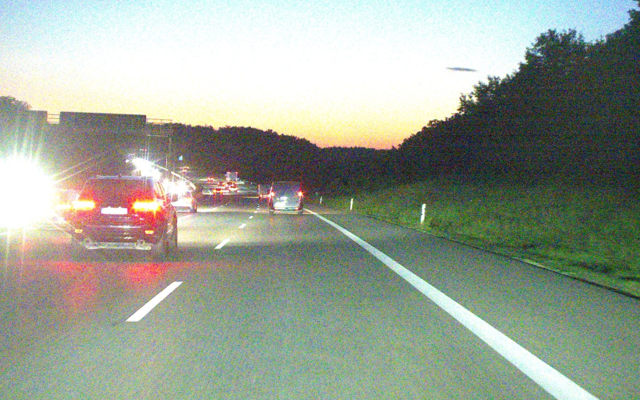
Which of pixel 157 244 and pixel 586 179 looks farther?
pixel 586 179

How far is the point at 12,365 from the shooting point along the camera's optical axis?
11219 millimetres

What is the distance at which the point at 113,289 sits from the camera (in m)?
19.0

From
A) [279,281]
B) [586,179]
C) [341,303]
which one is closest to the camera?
[341,303]

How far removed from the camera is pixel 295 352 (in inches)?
487

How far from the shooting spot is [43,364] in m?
11.3

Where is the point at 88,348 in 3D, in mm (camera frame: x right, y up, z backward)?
(-2169, -1382, -12312)

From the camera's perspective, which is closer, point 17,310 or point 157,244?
point 17,310

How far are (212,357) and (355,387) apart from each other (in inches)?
90.5

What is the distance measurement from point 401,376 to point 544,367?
144 cm

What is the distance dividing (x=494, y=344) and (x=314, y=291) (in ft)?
21.5

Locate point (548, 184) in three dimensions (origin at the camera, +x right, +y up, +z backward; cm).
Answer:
(1020, 68, -5903)

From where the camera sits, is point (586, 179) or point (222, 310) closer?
point (222, 310)

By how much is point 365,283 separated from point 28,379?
36.2 feet

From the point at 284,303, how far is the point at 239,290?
208 cm

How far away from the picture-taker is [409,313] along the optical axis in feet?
53.3

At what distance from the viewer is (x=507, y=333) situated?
14065 millimetres

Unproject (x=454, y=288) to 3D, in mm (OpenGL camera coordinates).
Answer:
(2085, -1360, -20541)

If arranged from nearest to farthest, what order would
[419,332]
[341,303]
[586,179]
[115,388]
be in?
[115,388]
[419,332]
[341,303]
[586,179]

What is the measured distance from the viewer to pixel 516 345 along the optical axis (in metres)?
13.1

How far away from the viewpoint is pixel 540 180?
5836 centimetres

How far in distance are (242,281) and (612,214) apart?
23.0 m

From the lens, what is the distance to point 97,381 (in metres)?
10.3
